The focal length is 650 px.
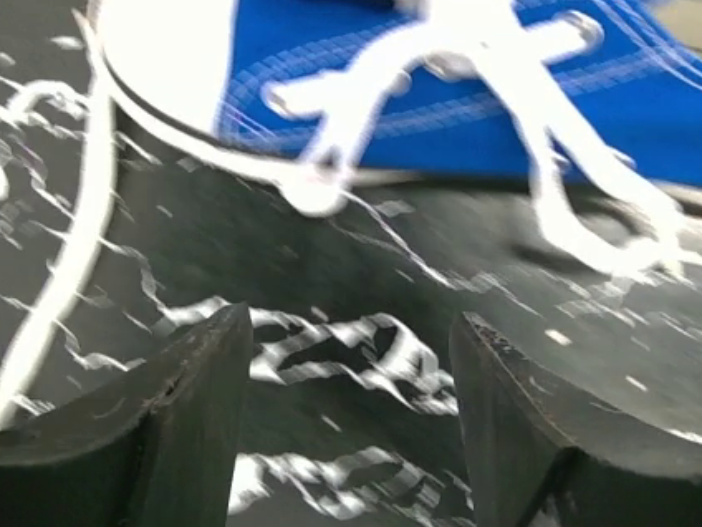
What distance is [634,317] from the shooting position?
21.7 centimetres

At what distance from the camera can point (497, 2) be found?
15.4 centimetres

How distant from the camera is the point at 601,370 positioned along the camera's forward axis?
0.219 meters

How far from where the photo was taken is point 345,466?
0.235 m

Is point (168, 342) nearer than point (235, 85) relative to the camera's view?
No

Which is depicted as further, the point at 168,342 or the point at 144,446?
the point at 168,342

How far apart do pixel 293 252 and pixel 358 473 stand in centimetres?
8.3

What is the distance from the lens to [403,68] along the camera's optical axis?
0.176m

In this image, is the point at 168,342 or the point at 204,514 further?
the point at 168,342

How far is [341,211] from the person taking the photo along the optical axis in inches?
9.16

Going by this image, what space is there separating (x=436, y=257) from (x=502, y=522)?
13.5 centimetres

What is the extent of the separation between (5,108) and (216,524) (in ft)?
0.679

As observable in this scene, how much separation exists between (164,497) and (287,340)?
151 mm

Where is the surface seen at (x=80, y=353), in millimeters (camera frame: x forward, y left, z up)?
(252, 105, -35)

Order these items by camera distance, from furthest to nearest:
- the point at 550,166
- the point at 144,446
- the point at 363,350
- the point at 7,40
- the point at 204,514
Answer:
the point at 7,40, the point at 363,350, the point at 550,166, the point at 204,514, the point at 144,446

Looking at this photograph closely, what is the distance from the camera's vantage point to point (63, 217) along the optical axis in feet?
0.824

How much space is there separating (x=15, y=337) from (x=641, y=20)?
9.59 inches

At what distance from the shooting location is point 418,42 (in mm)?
165

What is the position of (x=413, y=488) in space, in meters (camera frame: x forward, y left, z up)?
(0.231, -0.022, -0.080)

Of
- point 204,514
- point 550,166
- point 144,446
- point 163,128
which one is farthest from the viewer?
point 163,128

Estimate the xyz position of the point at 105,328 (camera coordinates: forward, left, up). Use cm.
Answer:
(24.9, 9.4, -2.5)

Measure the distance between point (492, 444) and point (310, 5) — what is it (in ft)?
0.463

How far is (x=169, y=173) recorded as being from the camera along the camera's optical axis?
24.4 cm
